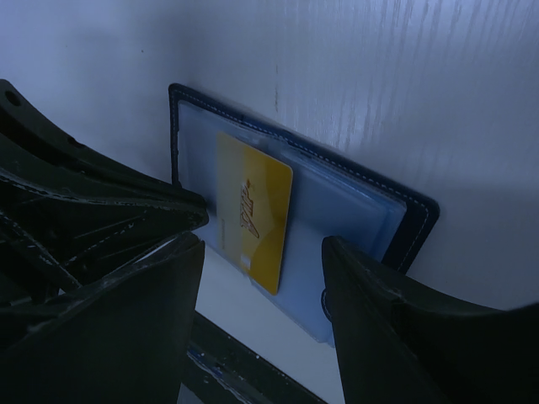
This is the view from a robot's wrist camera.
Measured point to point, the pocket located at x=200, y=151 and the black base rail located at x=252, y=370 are 0.180 metres apart.
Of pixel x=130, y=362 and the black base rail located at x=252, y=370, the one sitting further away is the black base rail located at x=252, y=370.
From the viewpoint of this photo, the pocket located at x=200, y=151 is 0.199 metres away.
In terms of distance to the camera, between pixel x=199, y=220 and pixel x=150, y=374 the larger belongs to pixel x=199, y=220.
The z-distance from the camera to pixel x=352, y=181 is 0.143 metres.
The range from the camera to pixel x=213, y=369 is 0.309 metres.
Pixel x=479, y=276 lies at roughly 0.128 metres from the camera.
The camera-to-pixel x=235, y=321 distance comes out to 0.254 metres.
